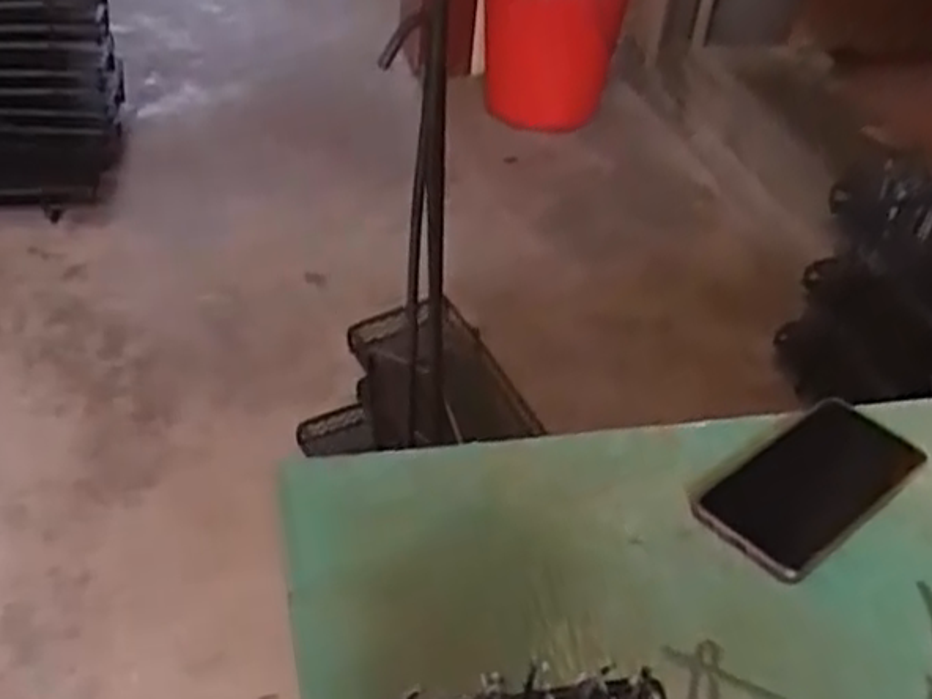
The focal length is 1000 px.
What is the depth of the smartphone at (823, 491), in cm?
63.6
